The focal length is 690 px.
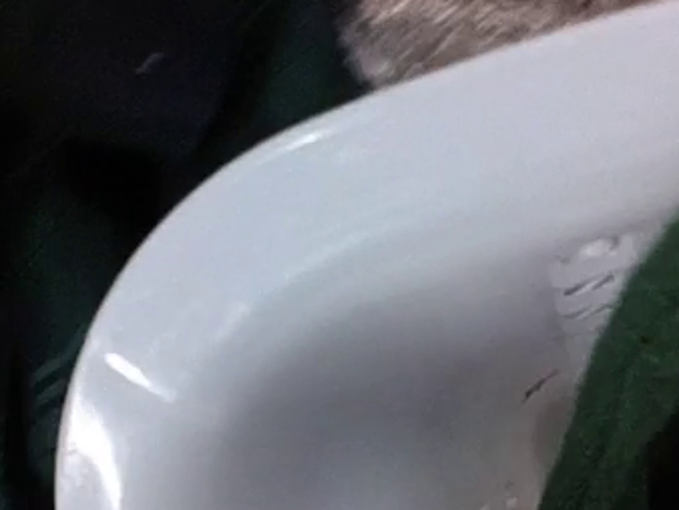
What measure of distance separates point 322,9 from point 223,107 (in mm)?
38

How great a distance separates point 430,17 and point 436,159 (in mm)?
119

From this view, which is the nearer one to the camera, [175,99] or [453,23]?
[175,99]

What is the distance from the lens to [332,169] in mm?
52

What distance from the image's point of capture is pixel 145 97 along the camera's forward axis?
13.2 centimetres

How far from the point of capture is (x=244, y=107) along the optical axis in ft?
0.463

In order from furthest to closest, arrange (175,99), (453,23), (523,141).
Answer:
(453,23), (175,99), (523,141)

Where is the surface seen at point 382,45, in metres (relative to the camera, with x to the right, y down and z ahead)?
(0.010, -0.051, 0.160)

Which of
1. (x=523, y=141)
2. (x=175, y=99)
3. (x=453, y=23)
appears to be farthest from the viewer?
(x=453, y=23)

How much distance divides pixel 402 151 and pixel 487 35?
0.115 meters

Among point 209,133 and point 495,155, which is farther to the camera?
point 209,133

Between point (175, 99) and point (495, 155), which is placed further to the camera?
point (175, 99)

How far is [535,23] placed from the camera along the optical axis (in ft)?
0.491

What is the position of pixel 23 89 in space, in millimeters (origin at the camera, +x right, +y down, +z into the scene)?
(-62, -33, 124)

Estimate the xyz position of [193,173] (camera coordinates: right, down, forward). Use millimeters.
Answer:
(-30, -17, 140)

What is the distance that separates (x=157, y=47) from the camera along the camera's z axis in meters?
0.131

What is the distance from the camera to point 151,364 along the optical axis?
0.054 m

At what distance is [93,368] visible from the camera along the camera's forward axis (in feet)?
0.178

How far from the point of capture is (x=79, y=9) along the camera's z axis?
0.403 feet

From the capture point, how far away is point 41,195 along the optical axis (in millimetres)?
140

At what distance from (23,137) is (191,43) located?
0.133 feet
